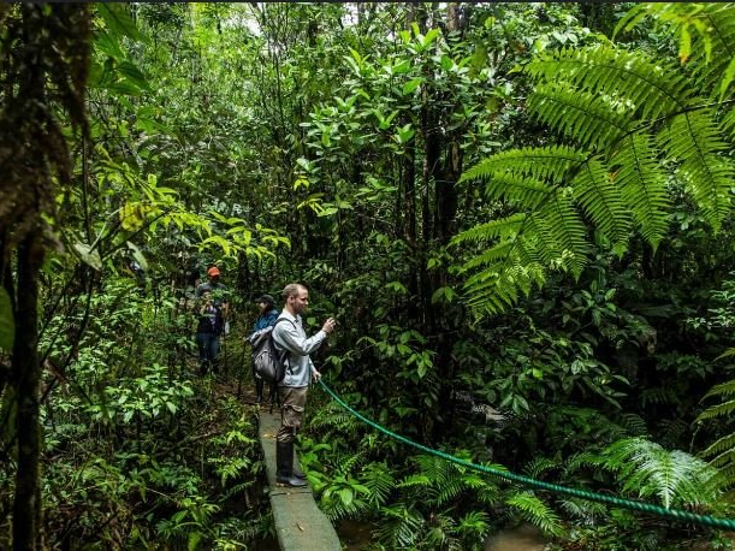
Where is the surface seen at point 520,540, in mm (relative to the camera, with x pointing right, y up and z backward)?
(1319, -2303, -4937)

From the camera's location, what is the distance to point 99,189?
2568 mm

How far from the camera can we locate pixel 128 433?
17.3 feet

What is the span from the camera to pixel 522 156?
86.8 inches

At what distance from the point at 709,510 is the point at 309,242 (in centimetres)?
476

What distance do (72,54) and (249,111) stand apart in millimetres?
7390

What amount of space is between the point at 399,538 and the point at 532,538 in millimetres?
1320

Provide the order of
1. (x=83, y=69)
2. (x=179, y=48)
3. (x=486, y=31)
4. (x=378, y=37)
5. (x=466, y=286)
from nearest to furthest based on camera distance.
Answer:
1. (x=83, y=69)
2. (x=466, y=286)
3. (x=486, y=31)
4. (x=378, y=37)
5. (x=179, y=48)

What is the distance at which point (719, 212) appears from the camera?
6.28ft

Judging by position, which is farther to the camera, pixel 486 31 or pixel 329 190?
pixel 329 190

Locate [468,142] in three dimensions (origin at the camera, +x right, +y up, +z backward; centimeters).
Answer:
(81, 108, -458)

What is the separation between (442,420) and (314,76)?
3.86m

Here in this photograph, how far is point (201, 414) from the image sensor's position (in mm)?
5804

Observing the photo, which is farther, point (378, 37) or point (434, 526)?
point (378, 37)

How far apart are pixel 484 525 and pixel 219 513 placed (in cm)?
233

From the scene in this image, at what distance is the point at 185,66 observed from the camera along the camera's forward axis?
8.66 m

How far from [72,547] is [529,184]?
2.30m

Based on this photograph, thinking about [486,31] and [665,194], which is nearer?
[665,194]

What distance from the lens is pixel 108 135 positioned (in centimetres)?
251

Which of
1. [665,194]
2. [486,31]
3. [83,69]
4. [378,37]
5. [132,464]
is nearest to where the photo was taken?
[83,69]

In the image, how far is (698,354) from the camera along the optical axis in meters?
6.32

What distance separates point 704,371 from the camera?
5.84 meters

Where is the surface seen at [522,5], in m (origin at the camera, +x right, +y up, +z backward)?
(1.41, 2.47, -5.20)
